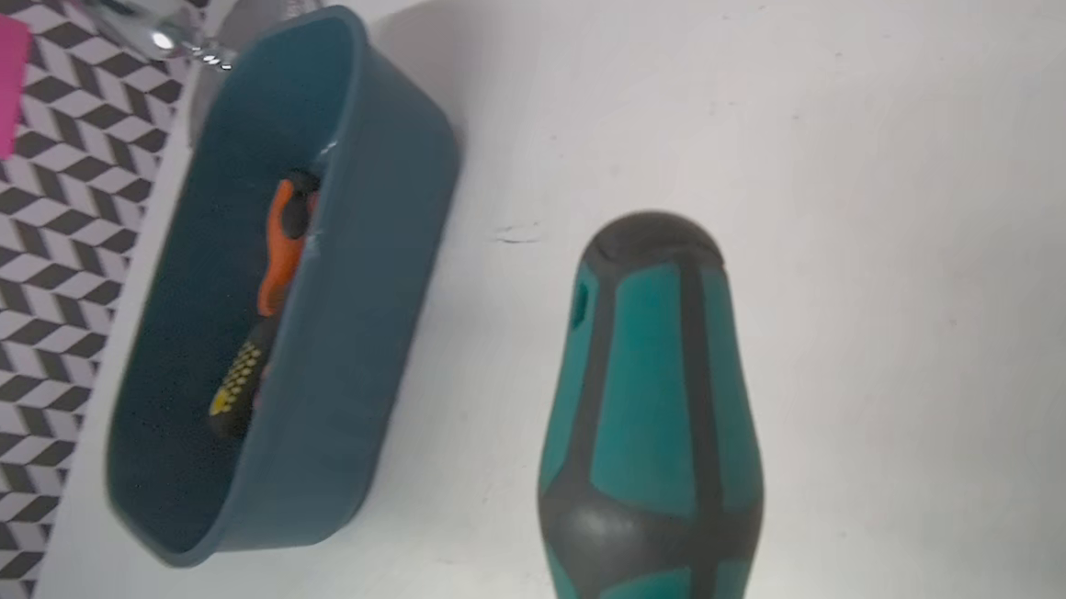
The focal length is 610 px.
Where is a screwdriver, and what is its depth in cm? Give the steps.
Pixel: (653, 452)
Edge pixels: (548, 560), (751, 560)
Apparent size = 751 - 548 = 203 px
Actual size ~ 2.2 cm
Depth = focal length * actual size / apparent size = 610 * 2.2 / 203 = 6.6 cm
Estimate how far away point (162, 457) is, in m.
0.333
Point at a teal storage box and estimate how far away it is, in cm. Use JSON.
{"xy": [316, 107], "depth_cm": 36.4}
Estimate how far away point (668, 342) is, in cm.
6.7
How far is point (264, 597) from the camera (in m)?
0.328
